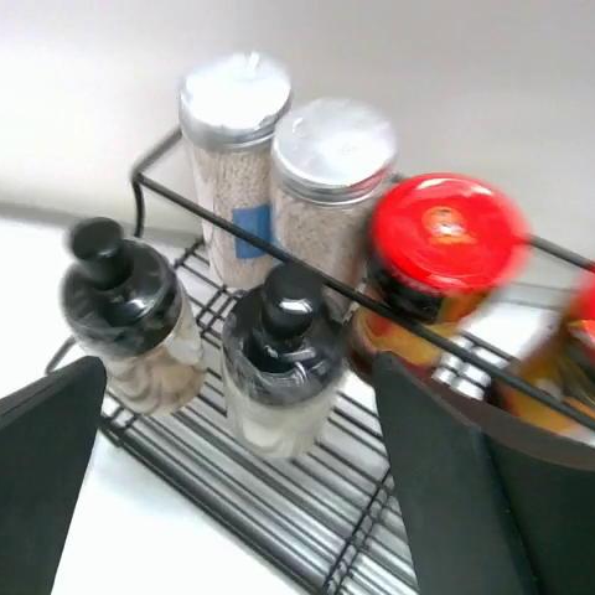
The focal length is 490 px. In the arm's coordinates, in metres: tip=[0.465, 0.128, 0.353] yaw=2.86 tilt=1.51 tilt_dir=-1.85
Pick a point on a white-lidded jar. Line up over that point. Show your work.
White-lidded jar: at (334, 145)
Spot straight below the gripper: (270, 551)
Gap right in the picture ≈ 0.041 m
Gap up in the picture ≈ 0.116 m
Picture right, in the arm's axes = (cos(yaw), sin(yaw)) = (cos(2.86), sin(2.86)) = (-0.961, 0.278)
Picture up, in the arm's axes = (-sin(yaw), cos(yaw)) = (-0.278, -0.961)
Move = gap right × picture right + gap up × picture up = 0.041 × (-0.961, 0.278) + 0.116 × (-0.278, -0.961) = (-0.072, -0.100) m
New position = tip + move = (0.465, 0.128) + (-0.072, -0.100) = (0.393, 0.028) m
Length of the move = √((-0.072)² + (-0.100)²) = 0.123 m
Lined up before the move (within 0.02 m)? 0.123 ≥ 0.02, so no
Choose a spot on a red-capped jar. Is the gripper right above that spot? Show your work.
Red-capped jar: at (446, 236)
Spot straight below the gripper: (270, 551)
Gap right in the picture ≈ 0.088 m
Gap up in the picture ≈ 0.076 m
Picture right, in the arm's axes = (cos(yaw), sin(yaw)) = (cos(2.86), sin(2.86)) = (-0.961, 0.278)
Picture up, in the arm's axes = (-sin(yaw), cos(yaw)) = (-0.278, -0.961)
Move = gap right × picture right + gap up × picture up = 0.088 × (-0.961, 0.278) + 0.076 × (-0.278, -0.961) = (-0.106, -0.049) m
New position = tip + move = (0.465, 0.128) + (-0.106, -0.049) = (0.359, 0.079) m
Length of the move = √((-0.106)² + (-0.049)²) = 0.117 m
Lined up (within 0.02 m)? 0.117 ≥ 0.02, so no
